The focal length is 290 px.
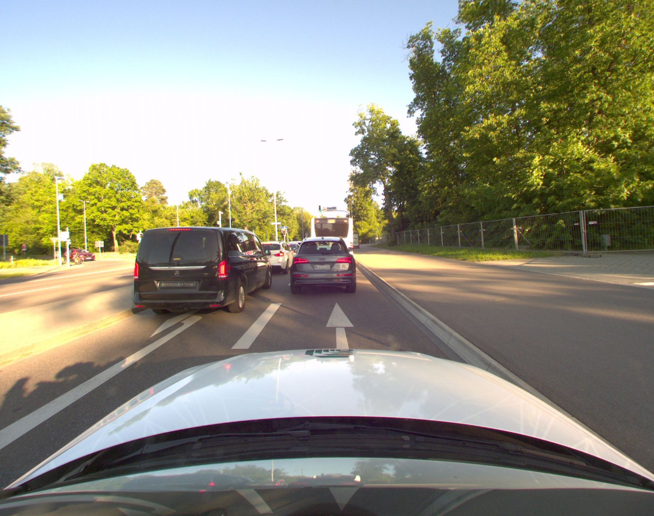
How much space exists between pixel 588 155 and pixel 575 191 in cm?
177

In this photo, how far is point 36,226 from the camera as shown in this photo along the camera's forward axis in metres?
64.1

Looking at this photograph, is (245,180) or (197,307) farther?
(245,180)

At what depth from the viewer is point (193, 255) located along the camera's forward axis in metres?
5.54

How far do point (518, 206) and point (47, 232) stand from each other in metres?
90.5

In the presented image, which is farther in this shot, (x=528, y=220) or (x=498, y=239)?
(x=498, y=239)

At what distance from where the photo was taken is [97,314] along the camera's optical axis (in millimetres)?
5975

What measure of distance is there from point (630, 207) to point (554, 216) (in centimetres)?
330

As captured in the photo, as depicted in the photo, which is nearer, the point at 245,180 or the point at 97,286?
the point at 97,286

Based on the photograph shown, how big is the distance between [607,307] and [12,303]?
13732 mm

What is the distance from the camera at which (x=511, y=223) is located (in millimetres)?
18014

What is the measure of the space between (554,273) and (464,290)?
12.8ft

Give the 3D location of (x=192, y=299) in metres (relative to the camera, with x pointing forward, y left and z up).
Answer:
(5.56, 2.52, -0.76)

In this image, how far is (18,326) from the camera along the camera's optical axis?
5.11 metres

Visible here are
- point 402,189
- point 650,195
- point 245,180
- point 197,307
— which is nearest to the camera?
point 197,307

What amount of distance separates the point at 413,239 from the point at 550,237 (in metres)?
25.3

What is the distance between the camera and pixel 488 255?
1512 cm

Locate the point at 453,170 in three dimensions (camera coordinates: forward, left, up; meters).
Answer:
(27.22, -11.91, 8.14)

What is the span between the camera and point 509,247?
18.6 meters

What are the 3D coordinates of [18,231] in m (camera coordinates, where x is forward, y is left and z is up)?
(66.42, 70.42, 5.98)

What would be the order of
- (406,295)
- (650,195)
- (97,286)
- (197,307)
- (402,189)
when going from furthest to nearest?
(402,189), (650,195), (97,286), (406,295), (197,307)

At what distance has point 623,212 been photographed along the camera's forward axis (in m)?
12.7

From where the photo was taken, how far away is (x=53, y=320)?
5.46 m
